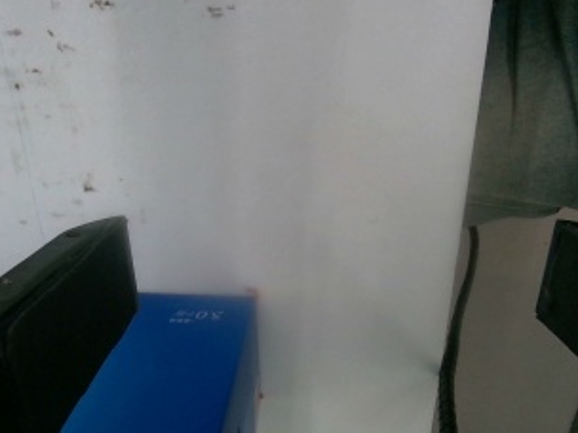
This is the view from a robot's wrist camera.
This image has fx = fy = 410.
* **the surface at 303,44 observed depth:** 25.0 cm
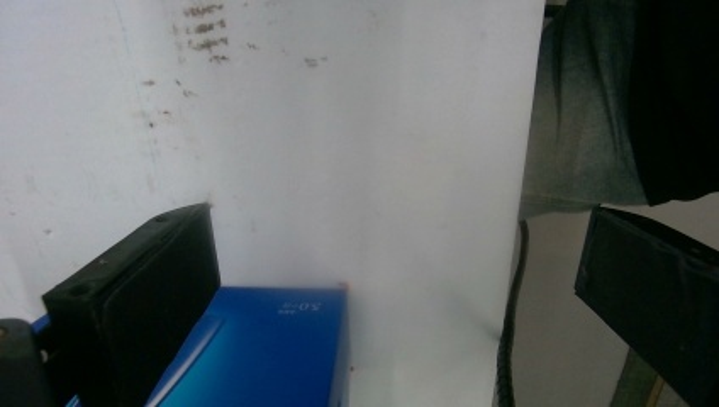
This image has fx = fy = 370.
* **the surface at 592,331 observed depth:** 108.6 cm
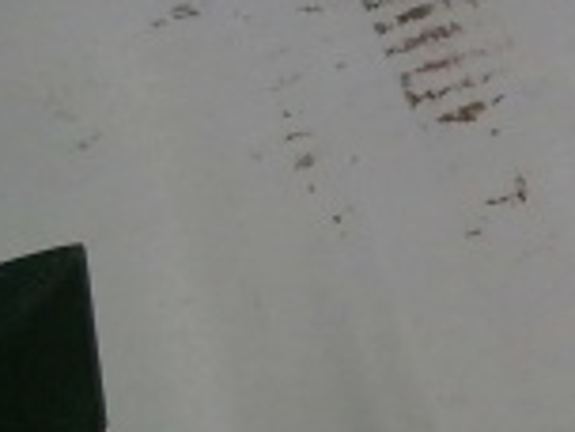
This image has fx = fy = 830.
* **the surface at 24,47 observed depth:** 28.9 cm
